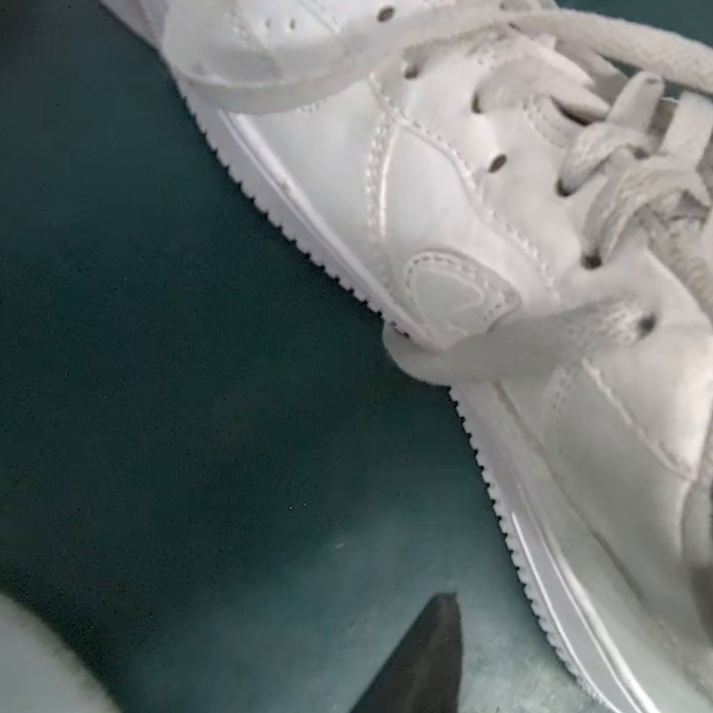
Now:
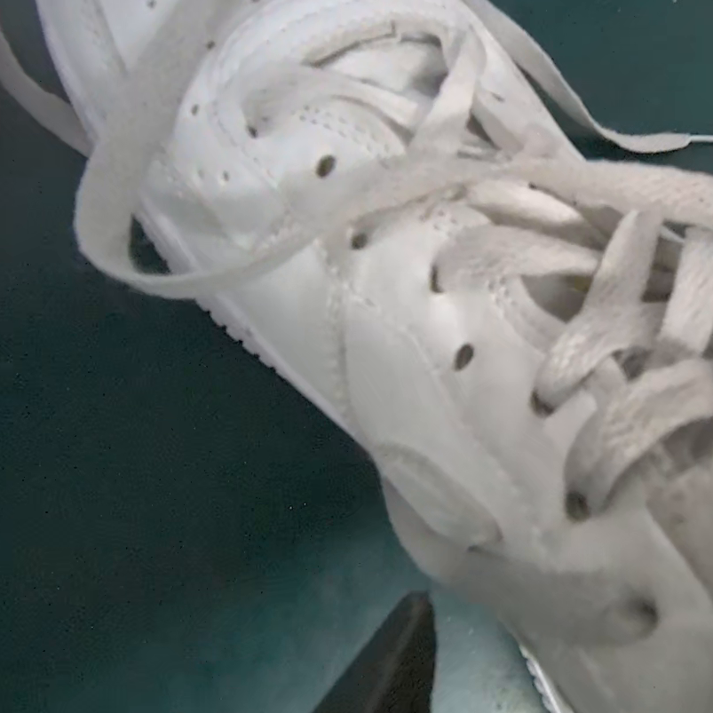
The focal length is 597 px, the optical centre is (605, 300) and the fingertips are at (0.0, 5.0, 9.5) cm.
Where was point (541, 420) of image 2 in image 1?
[562, 199]
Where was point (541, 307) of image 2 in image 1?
[566, 118]
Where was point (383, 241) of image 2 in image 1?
[432, 73]
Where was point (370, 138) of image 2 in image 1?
out of view
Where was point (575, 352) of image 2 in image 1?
[595, 141]
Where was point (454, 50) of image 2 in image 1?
out of view
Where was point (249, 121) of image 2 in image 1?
out of view
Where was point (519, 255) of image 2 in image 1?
[550, 81]
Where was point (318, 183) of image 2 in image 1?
[378, 26]
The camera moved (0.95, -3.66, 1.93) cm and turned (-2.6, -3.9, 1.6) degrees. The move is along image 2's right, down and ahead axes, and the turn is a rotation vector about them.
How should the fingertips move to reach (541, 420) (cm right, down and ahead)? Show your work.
Same point in image 1: (562, 199)
Lens distortion: small
Without the rotation = (562, 199) rotated by (2.6, 3.9, -1.6) degrees = (599, 172)
Disparity in y = 172 - 420 = -248 px
Pixels from centre = 172 - 300 = -128 px
Depth = (focal length * move down - pixels from centre * move ahead) / disparity = (597 * (-3.66) - (-128) * 1.93) / (-248) = (-2185.02 - (-247.04)) / (-248) = -1937.98 / (-248) = 7.8 cm
Right of the camera = (x - centre x) * depth / focal length = (541 - 605) * 7.8 / 597 = -0.8 cm
Down from the camera = (y - centre y) * depth / focal length = (420 - 300) * 7.8 / 597 = 1.6 cm
Offset = (right, down, depth) - fingertips = (-0.8, 1.6, 7.8) - (0.0, 5.0, 9.5) = (-0.8, -3.4, -1.7) cm
Is that point where the fingertips would close? no
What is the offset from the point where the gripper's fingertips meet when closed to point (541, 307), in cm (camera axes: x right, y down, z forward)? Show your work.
Same point in image 1: (566, 118)
Lens distortion: small
Without the rotation = (566, 118) rotated by (2.6, 3.9, -1.6) degrees = (601, 89)
Disparity in y = 89 - 307 = -218 px
Pixels from centre = 89 - 300 = -211 px
Depth = (focal length * move down - pixels from centre * move ahead) / disparity = (597 * (-3.66) - (-211) * 1.93) / (-218) = (-2185.02 - (-407.23)) / (-218) = -1777.79 / (-218) = 8.2 cm
Right of the camera = (x - centre x) * depth / focal length = (541 - 605) * 8.2 / 597 = -0.9 cm
Down from the camera = (y - centre y) * depth / focal length = (307 - 300) * 8.2 / 597 = 0.1 cm
Offset = (right, down, depth) - fingertips = (-0.9, 0.1, 8.2) - (0.0, 5.0, 9.5) = (-0.9, -4.9, -1.3) cm
Is that point where the fingertips would close? no
